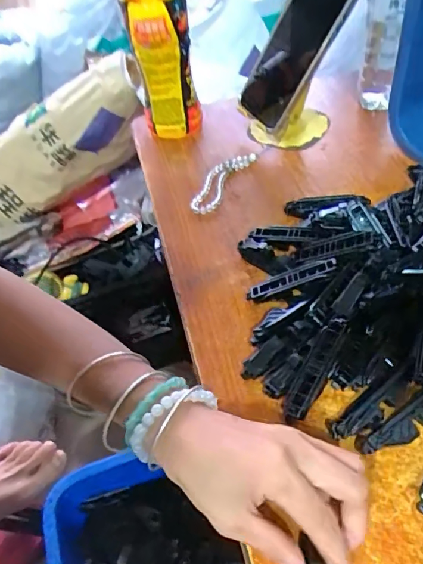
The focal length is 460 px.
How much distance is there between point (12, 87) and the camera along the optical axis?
129.1cm

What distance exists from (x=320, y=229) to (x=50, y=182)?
1.992 ft

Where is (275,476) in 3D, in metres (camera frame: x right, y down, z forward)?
(0.033, 0.100, 0.229)

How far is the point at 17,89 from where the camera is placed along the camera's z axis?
1.283m

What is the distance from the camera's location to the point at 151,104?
1.787 feet

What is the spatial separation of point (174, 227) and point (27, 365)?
0.205 metres

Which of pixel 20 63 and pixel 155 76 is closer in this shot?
pixel 155 76

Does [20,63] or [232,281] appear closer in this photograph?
[232,281]

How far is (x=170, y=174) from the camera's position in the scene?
53.6cm

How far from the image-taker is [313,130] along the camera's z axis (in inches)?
22.11

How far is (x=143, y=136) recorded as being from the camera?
1.897 feet

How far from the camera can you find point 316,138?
54.6cm

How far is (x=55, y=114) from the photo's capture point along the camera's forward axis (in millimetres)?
825

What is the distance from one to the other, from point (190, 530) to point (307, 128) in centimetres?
54.3

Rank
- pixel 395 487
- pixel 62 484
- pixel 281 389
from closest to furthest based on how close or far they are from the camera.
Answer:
pixel 395 487
pixel 281 389
pixel 62 484

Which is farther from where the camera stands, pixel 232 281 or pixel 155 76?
pixel 155 76

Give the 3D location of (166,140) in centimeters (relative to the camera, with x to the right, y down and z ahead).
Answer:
(-5.5, -17.6, 58.0)

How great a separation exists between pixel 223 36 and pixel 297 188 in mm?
692

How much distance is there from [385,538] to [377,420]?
72 millimetres

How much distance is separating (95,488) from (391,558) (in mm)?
469

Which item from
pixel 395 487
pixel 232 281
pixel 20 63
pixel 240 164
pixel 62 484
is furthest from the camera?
pixel 20 63

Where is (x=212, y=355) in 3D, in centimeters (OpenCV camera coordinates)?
(0.1, 5.9, 36.5)

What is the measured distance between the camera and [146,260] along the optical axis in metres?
0.844
